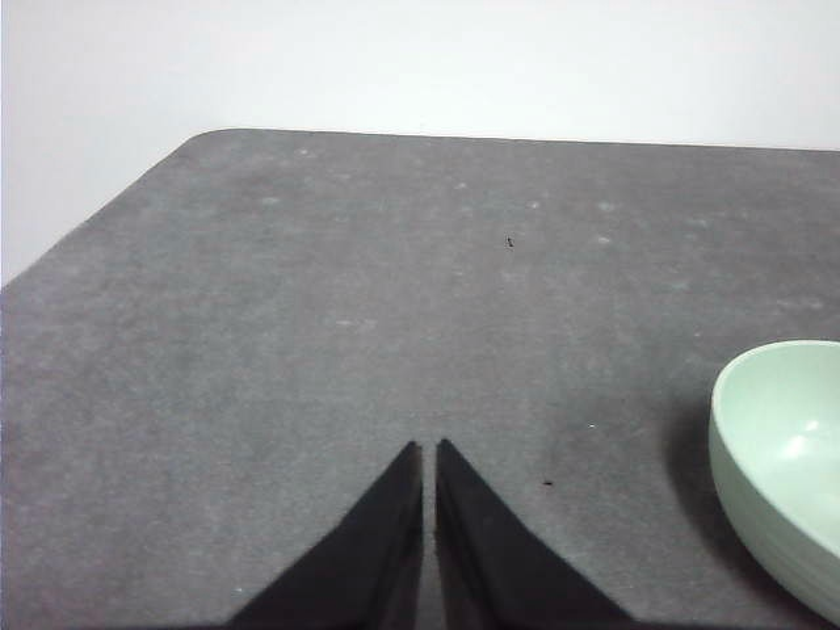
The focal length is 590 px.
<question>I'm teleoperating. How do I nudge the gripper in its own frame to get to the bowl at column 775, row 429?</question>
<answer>6.2 inches right / 2.9 inches down / 5.2 inches forward</answer>
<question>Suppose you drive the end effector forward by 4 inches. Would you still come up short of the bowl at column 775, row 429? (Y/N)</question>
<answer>Y</answer>
